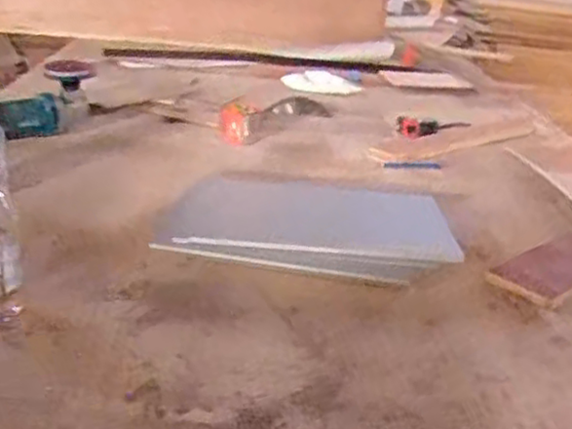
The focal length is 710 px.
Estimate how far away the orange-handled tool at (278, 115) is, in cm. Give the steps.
Opposite edges: (218, 124), (331, 114)
Physical span across the view ≈ 22.8 cm
Apparent span = √((331 - 218)² + (124 - 114)²) = 113 px
Distance from the camera = focal length · physical span / apparent span = 710 · 22.8 / 113 = 143.3 cm
